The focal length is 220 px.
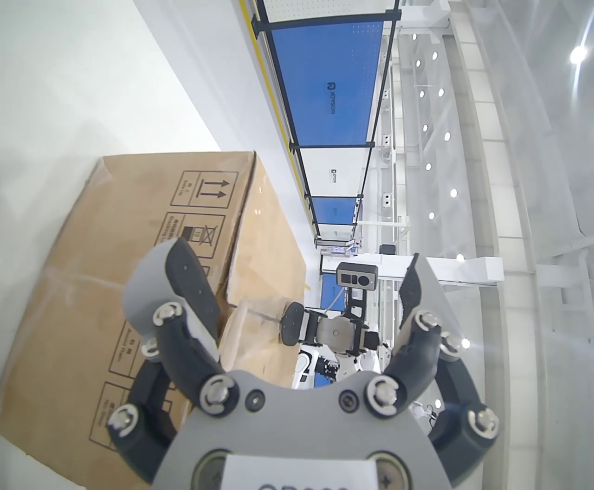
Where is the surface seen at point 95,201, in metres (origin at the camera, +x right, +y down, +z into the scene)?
(-0.178, -0.039, 0.183)

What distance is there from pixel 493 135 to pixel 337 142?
3642 millimetres

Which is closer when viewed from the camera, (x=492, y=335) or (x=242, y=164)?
(x=242, y=164)

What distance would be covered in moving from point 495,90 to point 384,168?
2.717 m

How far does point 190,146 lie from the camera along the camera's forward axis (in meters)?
0.326

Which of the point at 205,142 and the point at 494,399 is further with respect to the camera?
the point at 494,399

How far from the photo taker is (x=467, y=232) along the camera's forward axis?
4809 millimetres

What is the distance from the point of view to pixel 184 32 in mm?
1052

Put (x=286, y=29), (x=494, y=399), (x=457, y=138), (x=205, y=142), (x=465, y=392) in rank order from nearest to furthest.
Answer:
(x=465, y=392)
(x=205, y=142)
(x=286, y=29)
(x=494, y=399)
(x=457, y=138)

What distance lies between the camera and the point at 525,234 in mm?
3722

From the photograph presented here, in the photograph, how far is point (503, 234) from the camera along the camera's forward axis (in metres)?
3.850

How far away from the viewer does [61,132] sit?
0.561ft

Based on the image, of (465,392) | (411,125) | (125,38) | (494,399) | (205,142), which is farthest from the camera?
(411,125)

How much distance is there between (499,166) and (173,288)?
578.2 centimetres

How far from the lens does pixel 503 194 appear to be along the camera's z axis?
397.2 cm

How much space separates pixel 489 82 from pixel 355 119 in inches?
164.13

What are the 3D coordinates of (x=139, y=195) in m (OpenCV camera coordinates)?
(-0.135, -0.042, 0.180)

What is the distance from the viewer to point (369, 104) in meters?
2.332

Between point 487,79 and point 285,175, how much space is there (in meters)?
5.008

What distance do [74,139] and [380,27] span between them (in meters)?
2.358

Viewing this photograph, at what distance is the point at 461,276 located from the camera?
4740 millimetres

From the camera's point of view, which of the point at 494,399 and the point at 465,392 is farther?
the point at 494,399

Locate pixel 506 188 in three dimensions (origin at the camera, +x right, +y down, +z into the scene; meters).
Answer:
(3.884, -1.090, 3.982)
